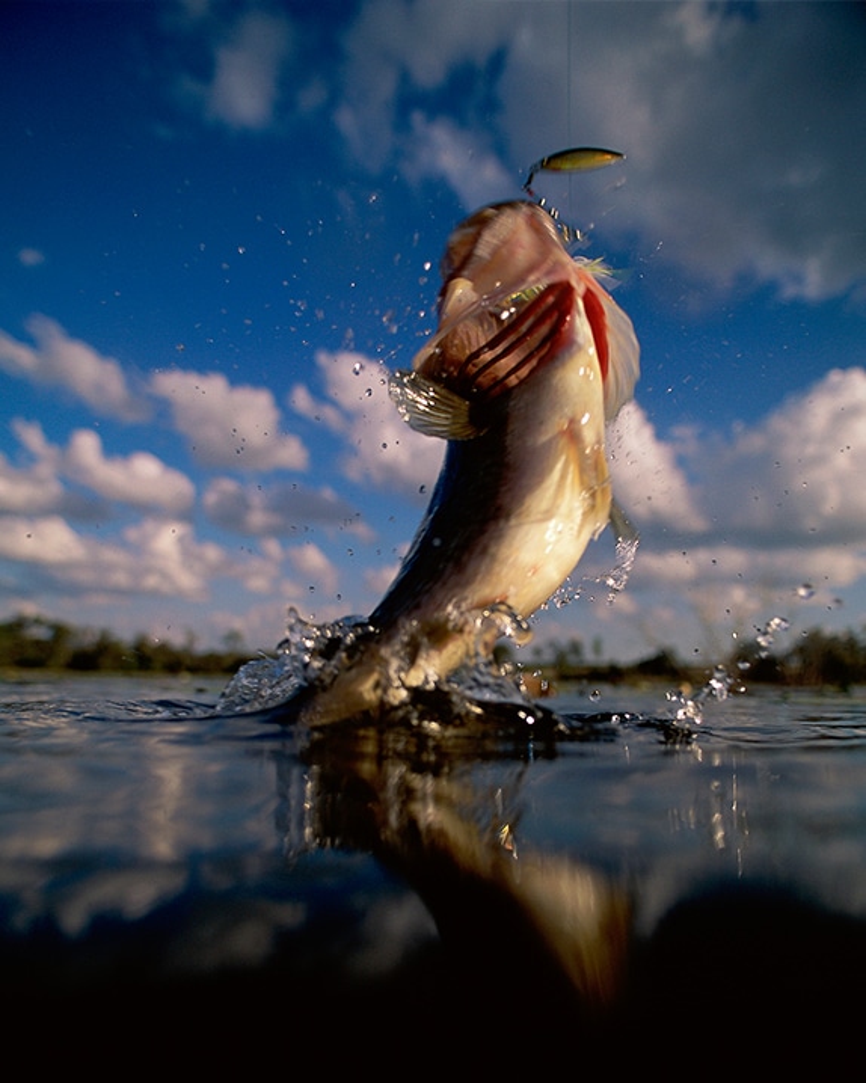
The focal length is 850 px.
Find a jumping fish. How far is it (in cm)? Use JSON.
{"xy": [500, 454], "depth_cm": 56.7}
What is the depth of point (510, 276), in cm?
54.6
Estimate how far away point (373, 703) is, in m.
0.514
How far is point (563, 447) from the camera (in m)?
0.556
